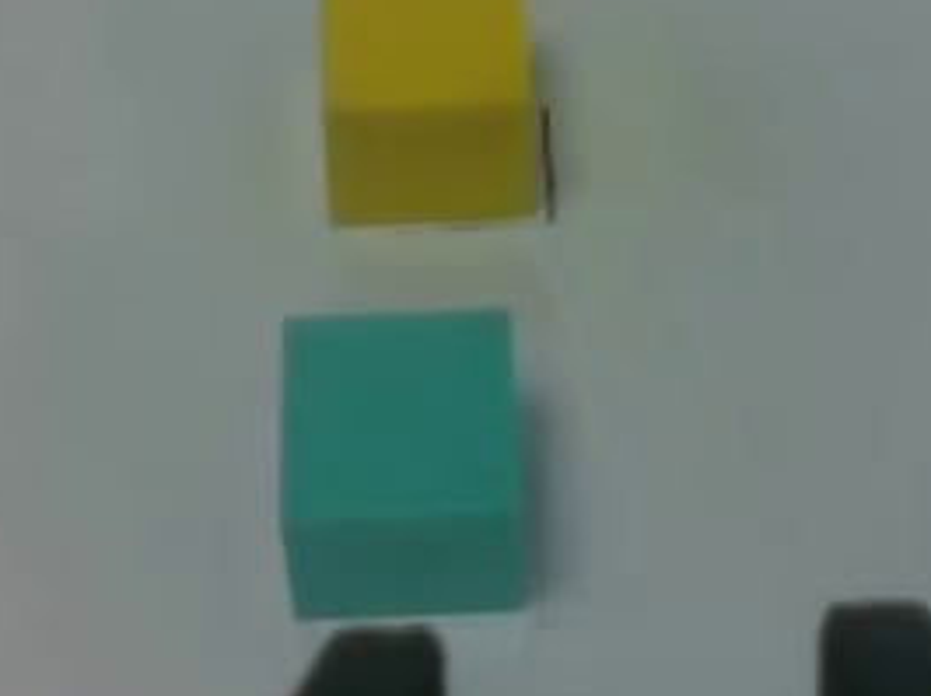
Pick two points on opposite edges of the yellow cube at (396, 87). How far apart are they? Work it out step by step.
Real span ~ 4.0 cm
Opposite edges: (323, 90), (532, 84)
Span in pixels = sqrt((532 - 323)**2 + (90 - 84)**2) = 209 px
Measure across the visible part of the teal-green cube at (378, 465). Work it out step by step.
Real span ~ 4.0 cm
Opposite edges: (285, 465), (523, 465)
Span in pixels = 523 - 285 = 238 px
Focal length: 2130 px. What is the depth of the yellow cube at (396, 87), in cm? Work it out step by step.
Depth = focal length * real span / span in pixels = 2130 * 4.0 / 209 = 40.8 cm
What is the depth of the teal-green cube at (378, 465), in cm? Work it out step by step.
Depth = focal length * real span / span in pixels = 2130 * 4.0 / 238 = 35.8 cm
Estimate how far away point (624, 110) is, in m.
0.451
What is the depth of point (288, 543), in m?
0.356
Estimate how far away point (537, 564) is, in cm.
38.5
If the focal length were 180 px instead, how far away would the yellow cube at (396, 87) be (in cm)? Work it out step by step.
Depth = focal length * real span / span in pixels = 180 * 4.0 / 209 = 3.4 cm
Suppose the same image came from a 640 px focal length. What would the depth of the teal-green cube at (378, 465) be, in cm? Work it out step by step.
Depth = focal length * real span / span in pixels = 640 * 4.0 / 238 = 10.8 cm
